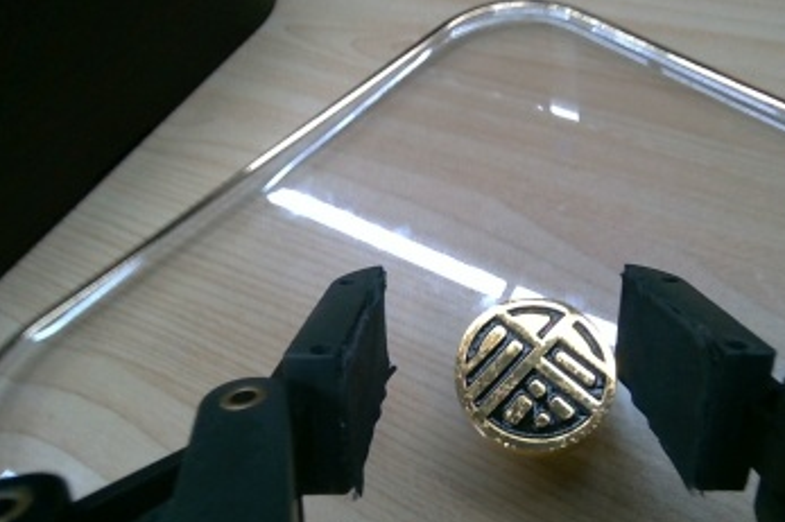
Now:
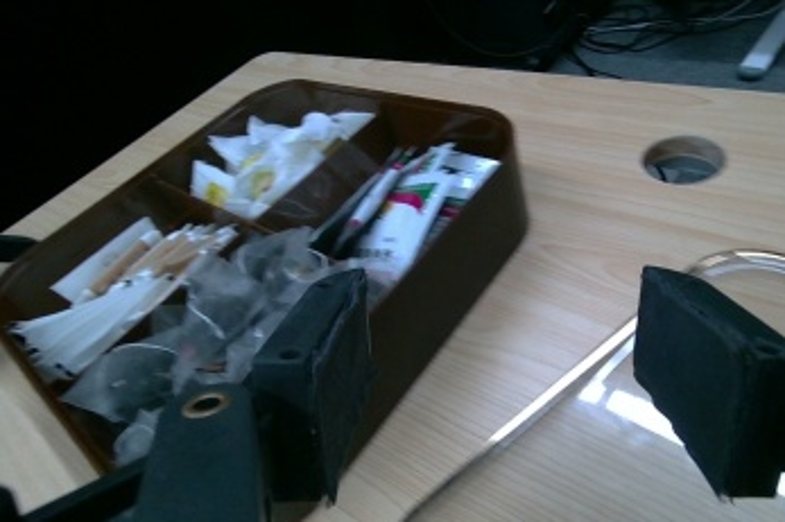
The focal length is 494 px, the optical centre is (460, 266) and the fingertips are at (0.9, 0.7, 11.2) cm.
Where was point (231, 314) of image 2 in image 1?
out of view
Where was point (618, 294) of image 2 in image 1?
[359, 70]
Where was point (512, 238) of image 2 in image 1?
[246, 19]
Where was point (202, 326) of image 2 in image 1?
out of view
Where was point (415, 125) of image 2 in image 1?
out of view
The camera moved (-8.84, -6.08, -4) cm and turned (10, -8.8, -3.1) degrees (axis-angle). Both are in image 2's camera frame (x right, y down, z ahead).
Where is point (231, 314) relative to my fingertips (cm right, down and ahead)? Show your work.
In image 1: out of view, so can't triangulate
Depth by eye: about 24.3 cm
Right of the camera = (x - centre x) * depth / focal length = (231 - 460) * 24.3 / 494 = -11.3 cm
Down from the camera = (y - centre y) * depth / focal length = (314 - 266) * 24.3 / 494 = 2.4 cm
From the fingertips = (right, down, depth) - fingertips = (-11.3, 2.4, 24.3) - (0.9, 0.7, 11.2) = (-12.2, 1.7, 13.1) cm
Between the fingers? no
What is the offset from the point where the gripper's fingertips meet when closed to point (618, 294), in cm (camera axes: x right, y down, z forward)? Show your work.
In image 1: (359, 70)
Lens distortion: small
Corrected for the turn = (359, 70) rotated by (-10, 8.8, 3.1) degrees = (447, 164)
Parallax in x = 447 - 618 = -171 px
Pixels from centre = 447 - 460 = -13 px
Depth = (focal length * move right - pixels from centre * move ahead) / parallax = (494 * (-8.84) - (-13) * (-4)) / (-171) = (-4366.96 - 52) / (-171) = -4418.96 / (-171) = 25.8 cm
Right of the camera = (x - centre x) * depth / focal length = (618 - 460) * 25.8 / 494 = 8.3 cm
Down from the camera = (y - centre y) * depth / focal length = (294 - 266) * 25.8 / 494 = 1.5 cm
From the fingertips = (right, down, depth) - fingertips = (8.3, 1.5, 25.8) - (0.9, 0.7, 11.2) = (7.4, 0.8, 14.6) cm
Between the fingers? no
